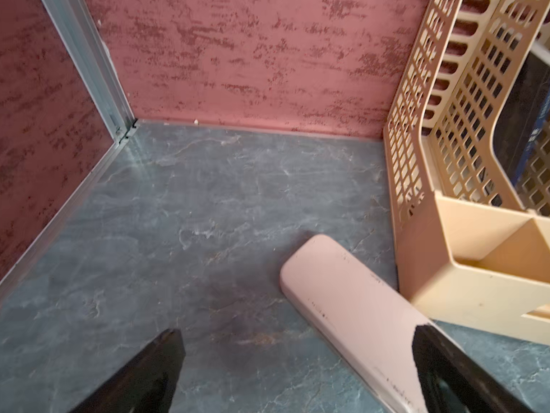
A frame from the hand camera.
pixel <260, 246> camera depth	27.4 cm
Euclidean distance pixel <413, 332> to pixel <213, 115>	42.4 cm
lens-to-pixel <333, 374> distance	19.8 cm
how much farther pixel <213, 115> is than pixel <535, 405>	26.7 cm
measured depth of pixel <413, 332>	18.9 cm
